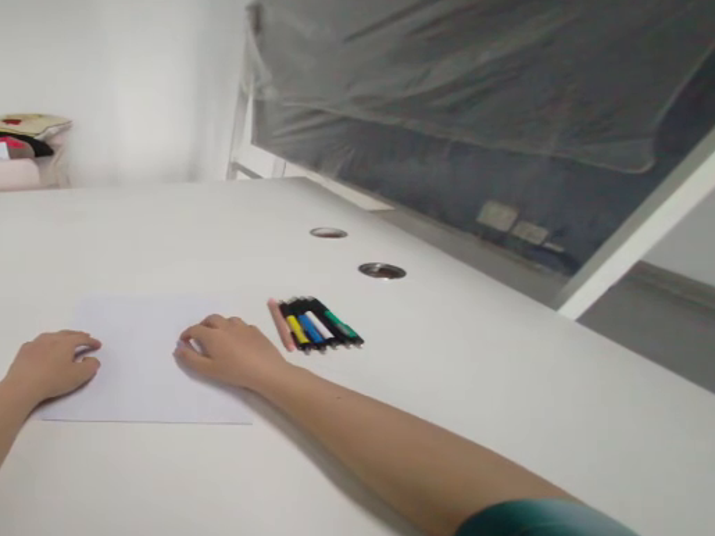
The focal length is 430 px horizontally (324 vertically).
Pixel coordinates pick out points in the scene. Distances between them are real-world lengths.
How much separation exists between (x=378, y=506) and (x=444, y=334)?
332 millimetres

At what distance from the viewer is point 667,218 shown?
769 millimetres

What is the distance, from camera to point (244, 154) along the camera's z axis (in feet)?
6.701

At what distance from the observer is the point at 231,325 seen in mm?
496

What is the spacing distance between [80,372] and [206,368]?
134 mm

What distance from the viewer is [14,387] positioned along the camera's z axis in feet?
0.964

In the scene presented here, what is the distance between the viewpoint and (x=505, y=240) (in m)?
1.029

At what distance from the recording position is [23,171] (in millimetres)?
1254

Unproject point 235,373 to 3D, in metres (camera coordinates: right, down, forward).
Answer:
(-0.101, 0.133, 0.422)

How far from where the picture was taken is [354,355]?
563 millimetres

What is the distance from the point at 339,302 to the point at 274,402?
0.979ft

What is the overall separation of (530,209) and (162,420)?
0.791 m

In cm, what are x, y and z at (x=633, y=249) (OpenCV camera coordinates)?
(30.1, -1.5, 79.5)

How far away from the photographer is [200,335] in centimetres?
48.2

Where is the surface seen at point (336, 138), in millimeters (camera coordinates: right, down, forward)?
(-70, -471, 1440)

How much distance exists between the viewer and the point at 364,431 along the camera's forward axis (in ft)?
1.237
